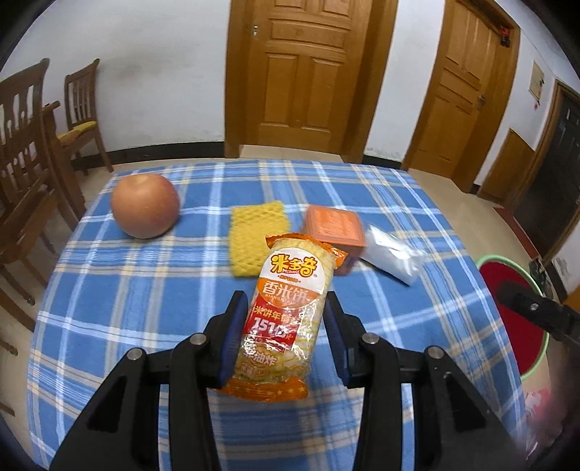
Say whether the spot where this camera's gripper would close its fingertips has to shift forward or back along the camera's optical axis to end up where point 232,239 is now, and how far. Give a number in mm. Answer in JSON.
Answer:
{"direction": "forward", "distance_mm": 65}

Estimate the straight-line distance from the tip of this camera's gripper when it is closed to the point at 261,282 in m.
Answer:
0.023

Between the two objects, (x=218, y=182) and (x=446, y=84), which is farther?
(x=446, y=84)

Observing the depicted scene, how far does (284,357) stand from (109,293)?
0.585ft

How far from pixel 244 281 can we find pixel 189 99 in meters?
1.447

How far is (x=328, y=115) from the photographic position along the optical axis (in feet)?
4.791

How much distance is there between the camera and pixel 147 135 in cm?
124.5

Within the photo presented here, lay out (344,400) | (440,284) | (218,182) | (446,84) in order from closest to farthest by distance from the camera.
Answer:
(344,400), (440,284), (218,182), (446,84)

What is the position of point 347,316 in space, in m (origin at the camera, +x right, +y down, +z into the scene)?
(0.027, 0.035, 0.095)

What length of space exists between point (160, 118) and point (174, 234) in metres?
1.468

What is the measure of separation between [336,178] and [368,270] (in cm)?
16.5

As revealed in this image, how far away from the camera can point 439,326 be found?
0.168 meters

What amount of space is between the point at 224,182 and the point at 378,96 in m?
1.385

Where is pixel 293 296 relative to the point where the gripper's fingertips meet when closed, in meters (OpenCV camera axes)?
(0.003, -0.007, -0.021)

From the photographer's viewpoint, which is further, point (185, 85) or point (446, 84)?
point (446, 84)

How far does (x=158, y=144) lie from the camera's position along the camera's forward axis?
1316 millimetres

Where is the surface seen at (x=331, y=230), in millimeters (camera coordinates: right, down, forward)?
(35, -7, 177)

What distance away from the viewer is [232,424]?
107mm

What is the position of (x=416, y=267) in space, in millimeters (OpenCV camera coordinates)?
(124, 27, 187)

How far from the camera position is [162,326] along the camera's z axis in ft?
0.486

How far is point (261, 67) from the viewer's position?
1181 mm

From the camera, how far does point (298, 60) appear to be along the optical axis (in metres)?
1.153

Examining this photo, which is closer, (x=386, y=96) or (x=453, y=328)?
(x=453, y=328)

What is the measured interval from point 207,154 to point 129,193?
1450 mm

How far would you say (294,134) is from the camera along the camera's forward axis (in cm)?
156.4

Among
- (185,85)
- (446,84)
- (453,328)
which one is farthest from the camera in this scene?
(446,84)

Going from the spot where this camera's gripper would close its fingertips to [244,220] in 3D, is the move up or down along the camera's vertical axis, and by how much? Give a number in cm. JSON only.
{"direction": "up", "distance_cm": 5.3}
